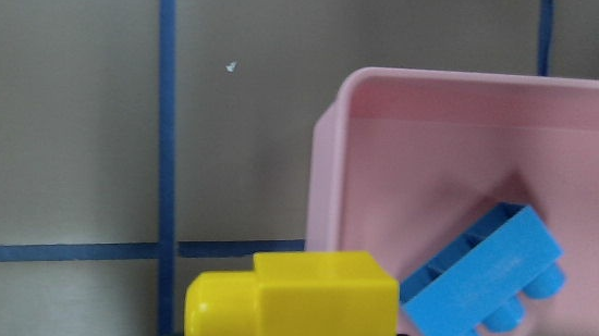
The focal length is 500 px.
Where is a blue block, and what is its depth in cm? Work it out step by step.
Pixel: (466, 286)
Edge pixels: (423, 333), (548, 232)
Span in the image = sqrt((548 - 423)**2 + (333 - 232)**2) = 161 px
True span ~ 9.5 cm
Distance from the camera = focal length * true span / span in the image = 500 * 9.5 / 161 = 29.5 cm
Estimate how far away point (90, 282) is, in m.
0.32
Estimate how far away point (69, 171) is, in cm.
31.5
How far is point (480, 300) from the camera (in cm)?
29.5
